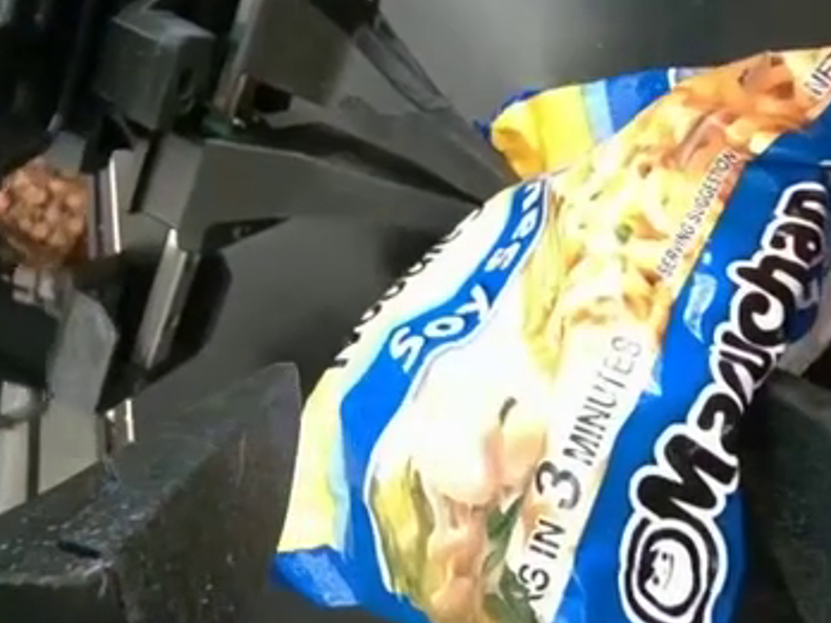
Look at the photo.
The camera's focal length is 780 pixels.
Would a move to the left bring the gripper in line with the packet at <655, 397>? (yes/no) No.
